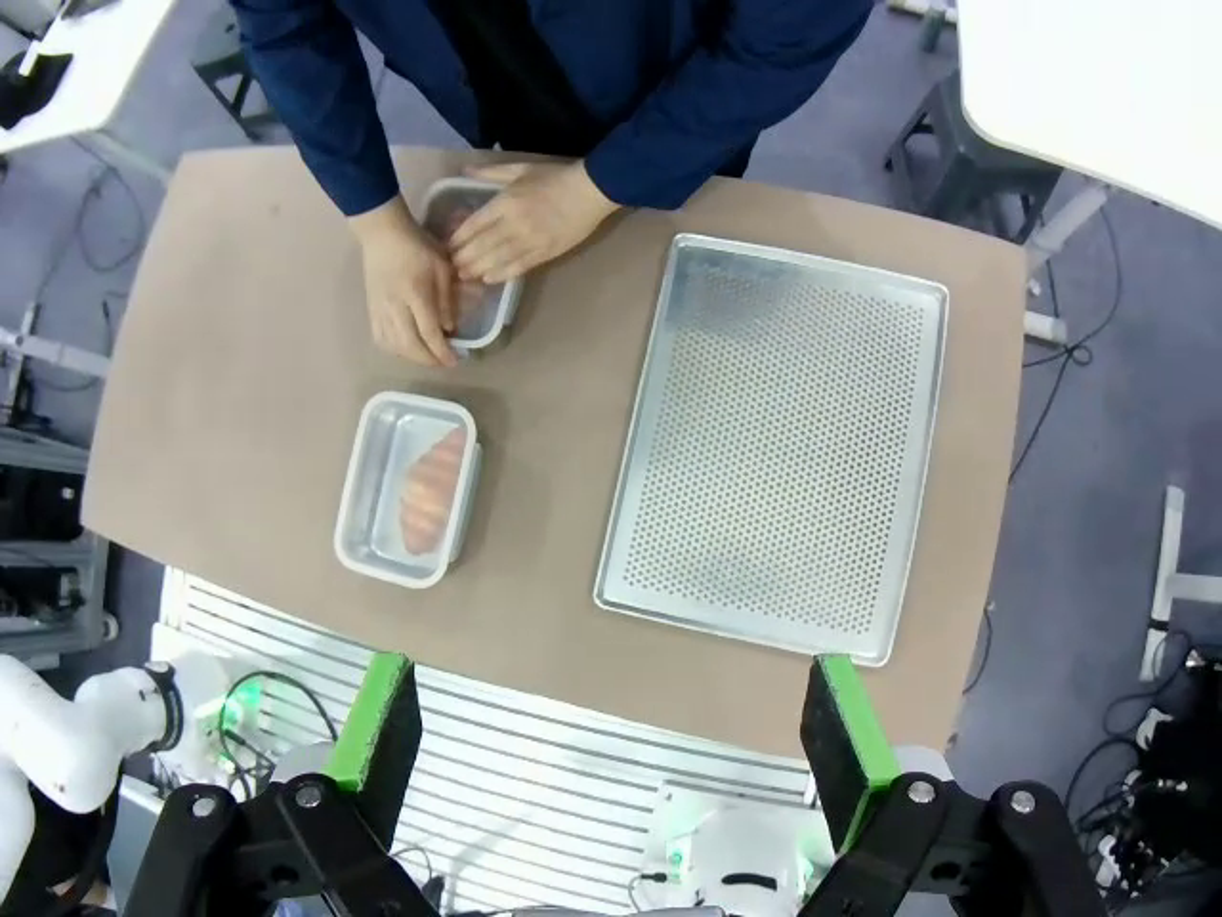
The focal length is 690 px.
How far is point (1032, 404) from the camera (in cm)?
148.4
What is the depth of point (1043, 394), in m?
1.480
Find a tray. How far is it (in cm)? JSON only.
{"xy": [772, 442], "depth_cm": 69.3}
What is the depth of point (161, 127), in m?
2.010
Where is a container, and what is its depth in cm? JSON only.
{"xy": [409, 486], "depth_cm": 69.7}
